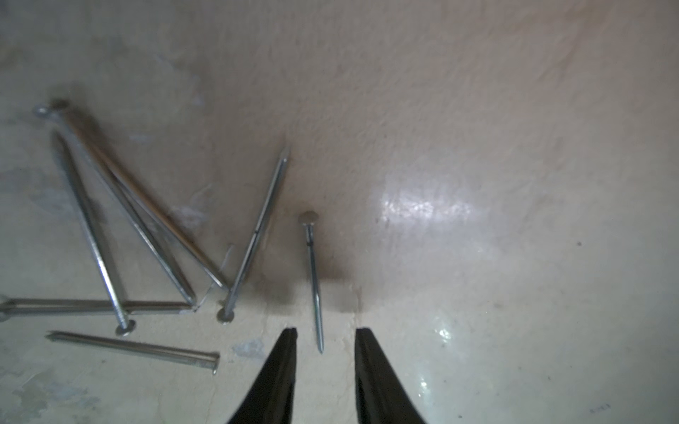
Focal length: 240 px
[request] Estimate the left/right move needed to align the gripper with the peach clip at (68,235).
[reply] I can't find the peach clip in this picture.
[request] Can you see the single nail? Answer yes or no.
[reply] yes
